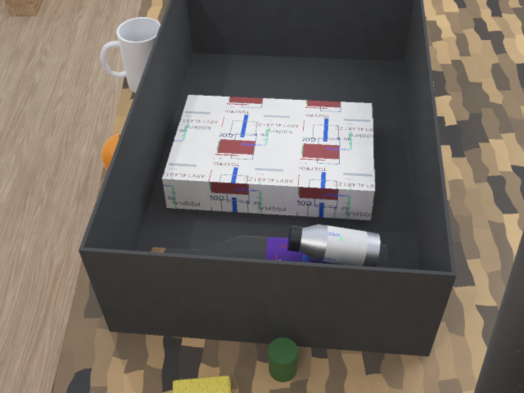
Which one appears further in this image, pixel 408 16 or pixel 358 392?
pixel 408 16

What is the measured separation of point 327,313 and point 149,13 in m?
0.826

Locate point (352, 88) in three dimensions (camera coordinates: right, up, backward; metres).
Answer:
(0.159, 0.190, -1.139)

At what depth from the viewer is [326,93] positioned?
44.49 inches

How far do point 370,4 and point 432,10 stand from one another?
255 mm

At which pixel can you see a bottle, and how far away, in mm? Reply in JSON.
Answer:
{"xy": [336, 245], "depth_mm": 755}

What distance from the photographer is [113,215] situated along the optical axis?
800 mm

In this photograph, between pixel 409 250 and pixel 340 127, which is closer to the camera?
pixel 409 250

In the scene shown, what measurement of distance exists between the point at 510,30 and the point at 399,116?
1.153 feet

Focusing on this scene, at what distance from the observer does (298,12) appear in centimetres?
113.4

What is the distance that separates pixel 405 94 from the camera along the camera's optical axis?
1.123 m

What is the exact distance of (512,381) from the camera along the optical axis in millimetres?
306

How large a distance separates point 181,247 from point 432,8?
2.476 feet

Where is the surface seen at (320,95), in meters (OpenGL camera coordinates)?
(0.102, 0.176, -1.128)

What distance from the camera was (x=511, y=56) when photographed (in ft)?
3.915

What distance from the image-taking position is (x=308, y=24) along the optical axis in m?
1.150

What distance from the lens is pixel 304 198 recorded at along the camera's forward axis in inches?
35.52

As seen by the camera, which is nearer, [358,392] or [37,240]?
[358,392]
